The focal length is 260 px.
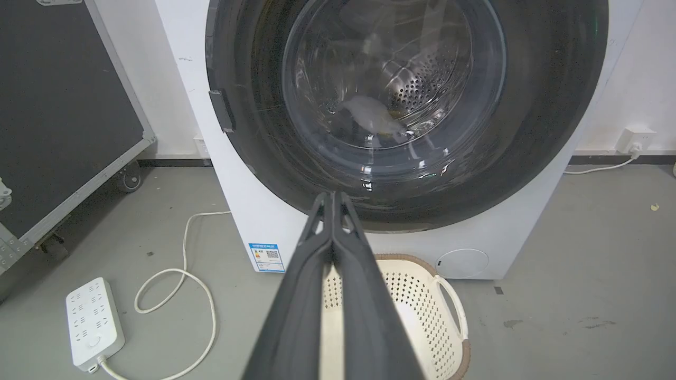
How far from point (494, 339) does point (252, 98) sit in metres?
0.663

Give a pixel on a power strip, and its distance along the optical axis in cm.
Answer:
[94,322], 58.7 cm

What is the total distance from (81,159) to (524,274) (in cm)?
135.9

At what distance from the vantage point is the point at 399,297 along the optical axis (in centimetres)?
58.4

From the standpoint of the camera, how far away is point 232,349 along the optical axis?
552 millimetres

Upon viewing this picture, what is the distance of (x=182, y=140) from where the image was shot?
3.650 feet

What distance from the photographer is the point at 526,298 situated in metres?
0.596

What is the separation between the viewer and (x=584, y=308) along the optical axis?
1.849ft

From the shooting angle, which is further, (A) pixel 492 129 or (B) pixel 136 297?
(B) pixel 136 297

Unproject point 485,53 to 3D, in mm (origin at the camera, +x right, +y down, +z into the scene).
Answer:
(202, -178, 344)

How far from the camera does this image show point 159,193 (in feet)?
3.419

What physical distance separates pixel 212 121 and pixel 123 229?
777 millimetres

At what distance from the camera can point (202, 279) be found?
0.699 meters

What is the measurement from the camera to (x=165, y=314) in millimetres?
627

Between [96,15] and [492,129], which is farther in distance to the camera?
[96,15]

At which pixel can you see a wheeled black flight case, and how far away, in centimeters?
(58, 105), 72.5 centimeters

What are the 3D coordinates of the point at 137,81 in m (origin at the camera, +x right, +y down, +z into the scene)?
(-0.774, -0.399, 0.964)

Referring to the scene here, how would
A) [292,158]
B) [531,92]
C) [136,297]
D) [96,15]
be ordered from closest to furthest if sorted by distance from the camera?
[531,92], [292,158], [136,297], [96,15]

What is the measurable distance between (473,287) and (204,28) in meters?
0.753
